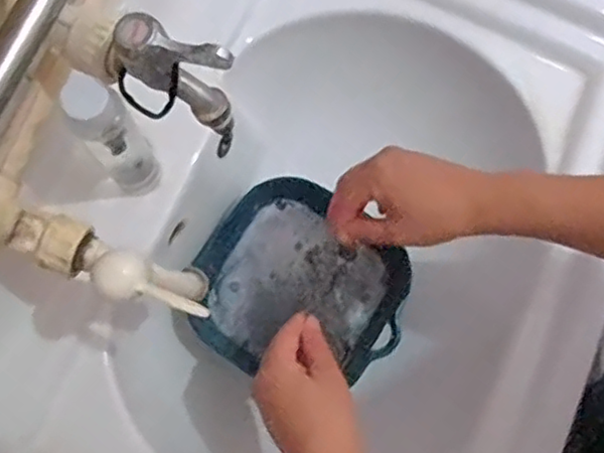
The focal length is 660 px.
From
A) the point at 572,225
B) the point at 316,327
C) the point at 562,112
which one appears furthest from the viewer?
the point at 562,112

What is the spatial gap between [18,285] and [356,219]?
261 mm

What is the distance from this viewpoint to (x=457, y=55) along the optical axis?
0.591 m

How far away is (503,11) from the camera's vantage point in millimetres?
583

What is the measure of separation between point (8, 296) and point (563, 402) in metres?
0.474

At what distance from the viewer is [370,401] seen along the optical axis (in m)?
0.612

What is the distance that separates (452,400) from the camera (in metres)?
0.610

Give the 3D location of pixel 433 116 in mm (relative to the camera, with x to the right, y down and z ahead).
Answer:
(124, -104, 621)

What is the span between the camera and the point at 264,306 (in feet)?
2.116

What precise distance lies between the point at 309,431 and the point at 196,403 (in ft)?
0.530

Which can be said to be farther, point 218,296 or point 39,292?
point 218,296

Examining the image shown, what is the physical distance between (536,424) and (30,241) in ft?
1.474

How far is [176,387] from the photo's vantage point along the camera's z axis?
604mm

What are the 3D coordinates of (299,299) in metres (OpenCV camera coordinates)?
(-0.002, 0.071, 0.650)

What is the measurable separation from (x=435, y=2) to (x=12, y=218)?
40.1cm

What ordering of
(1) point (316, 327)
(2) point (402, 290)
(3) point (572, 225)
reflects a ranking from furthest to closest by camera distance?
(2) point (402, 290) → (1) point (316, 327) → (3) point (572, 225)

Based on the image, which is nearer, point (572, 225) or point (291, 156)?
point (572, 225)

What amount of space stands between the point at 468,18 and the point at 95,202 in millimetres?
364

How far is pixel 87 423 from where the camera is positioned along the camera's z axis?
514mm

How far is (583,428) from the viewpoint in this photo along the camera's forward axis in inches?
19.79

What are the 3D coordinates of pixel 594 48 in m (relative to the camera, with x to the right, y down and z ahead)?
(0.259, -0.157, 0.582)

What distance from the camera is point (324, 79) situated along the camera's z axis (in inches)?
24.77

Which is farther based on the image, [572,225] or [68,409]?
[68,409]
